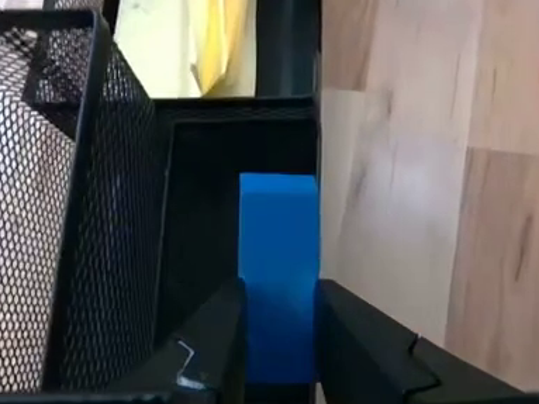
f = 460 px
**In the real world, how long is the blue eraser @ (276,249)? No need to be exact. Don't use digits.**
Forty-four millimetres

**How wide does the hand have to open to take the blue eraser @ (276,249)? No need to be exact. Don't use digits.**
Fifteen millimetres

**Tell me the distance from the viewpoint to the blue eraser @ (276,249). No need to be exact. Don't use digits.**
Ninety-seven millimetres

